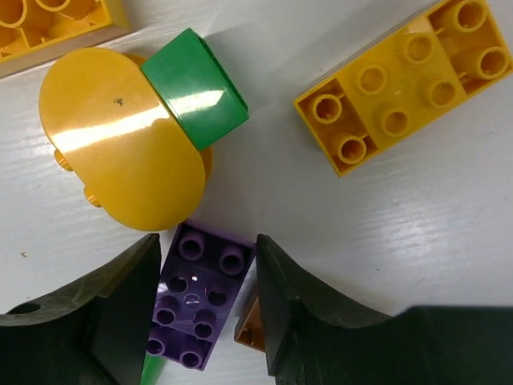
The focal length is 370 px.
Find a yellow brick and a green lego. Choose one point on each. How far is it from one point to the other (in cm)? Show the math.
Yellow brick: pixel (449, 53), depth ≈ 11.8 cm
Green lego: pixel (185, 72), depth ≈ 10.9 cm
Offset in the image plane ≈ 8.5 cm
Depth offset = 11.8 − 10.9 = 0.9 cm
Straight-line distance = √(offset in the image plane² + depth offset²) = √(8.5² + 0.9²) = 8.5 cm
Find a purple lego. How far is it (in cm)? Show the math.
Position in the image: (208, 262)
Edge pixels: (172, 359), (219, 232)
Span in pixels = √((219 − 172)² + (359 − 232)²) = 135 px
Actual span ≈ 5.6 cm
Depth = focal length × actual span ÷ span in pixels = 370 × 5.6 ÷ 135 = 15.3 cm
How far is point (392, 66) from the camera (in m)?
0.115
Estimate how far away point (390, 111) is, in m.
0.116
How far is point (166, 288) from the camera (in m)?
0.145
